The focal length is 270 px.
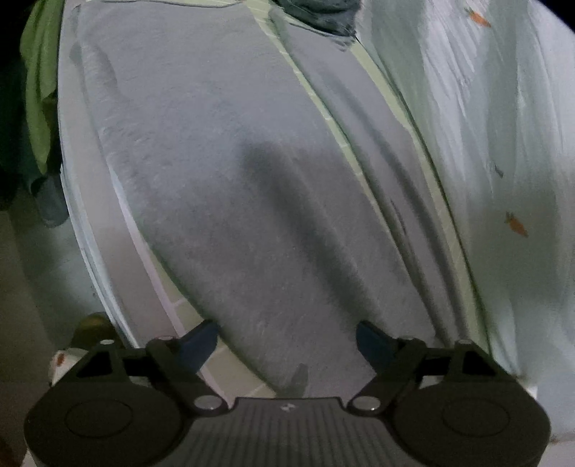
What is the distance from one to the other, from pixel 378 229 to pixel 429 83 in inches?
15.85

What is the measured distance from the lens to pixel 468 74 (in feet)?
1.11

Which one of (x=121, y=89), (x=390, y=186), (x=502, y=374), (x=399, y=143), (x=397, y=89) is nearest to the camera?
(x=502, y=374)

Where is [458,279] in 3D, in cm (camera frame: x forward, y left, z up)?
(44.3, -33.2, -3.5)

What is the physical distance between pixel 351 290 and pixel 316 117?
18.1 cm

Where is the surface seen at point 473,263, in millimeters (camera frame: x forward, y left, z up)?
(515, -435, -5)

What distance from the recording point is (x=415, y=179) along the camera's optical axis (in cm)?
39.2

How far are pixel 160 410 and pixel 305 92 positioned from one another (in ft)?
1.01

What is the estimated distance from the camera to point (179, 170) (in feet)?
0.50

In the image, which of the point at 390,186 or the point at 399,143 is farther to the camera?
the point at 399,143

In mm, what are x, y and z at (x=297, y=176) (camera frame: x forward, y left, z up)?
(215, -9, 70)

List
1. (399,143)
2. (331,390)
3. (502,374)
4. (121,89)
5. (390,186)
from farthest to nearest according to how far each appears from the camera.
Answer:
(399,143) → (390,186) → (331,390) → (121,89) → (502,374)

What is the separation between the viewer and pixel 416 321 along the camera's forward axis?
0.29 meters

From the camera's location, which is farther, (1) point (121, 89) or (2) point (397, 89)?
(2) point (397, 89)

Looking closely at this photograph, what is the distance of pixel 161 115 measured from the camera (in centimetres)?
15.0

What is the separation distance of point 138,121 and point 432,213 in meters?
0.44

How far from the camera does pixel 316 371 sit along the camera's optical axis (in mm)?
189

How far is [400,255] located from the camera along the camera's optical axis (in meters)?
0.31

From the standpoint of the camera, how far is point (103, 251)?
0.12 metres

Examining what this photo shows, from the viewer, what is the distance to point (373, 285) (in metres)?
0.25

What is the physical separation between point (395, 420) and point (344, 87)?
1.297 ft

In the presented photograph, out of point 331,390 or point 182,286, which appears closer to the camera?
point 182,286

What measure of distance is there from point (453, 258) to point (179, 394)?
1.724 feet
